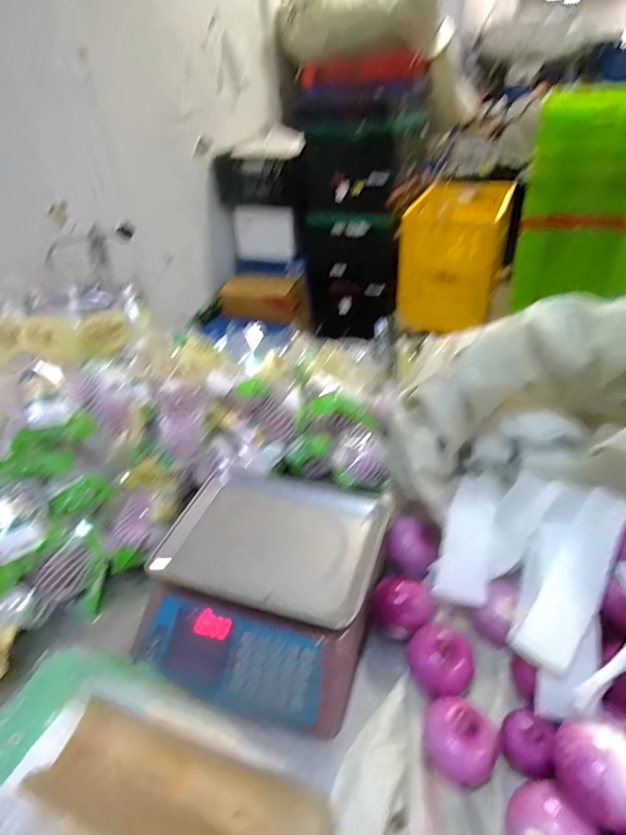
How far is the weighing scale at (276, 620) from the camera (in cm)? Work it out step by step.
Edges: (288, 478), (232, 714)
Actual size ≈ 38.1 cm
Size in the image = √((288 - 232)² + (714 - 478)²) = 243 px
Focal length ≈ 480 px
Distance = focal length · actual size / size in the image = 480 · 38.1 / 243 = 75.3 cm
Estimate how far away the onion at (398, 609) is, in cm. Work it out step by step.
Edges: (402, 576), (402, 642)
Actual size ≈ 9.7 cm
Size in the image = 642 - 576 = 66 px
Distance = focal length · actual size / size in the image = 480 · 9.7 / 66 = 70.5 cm
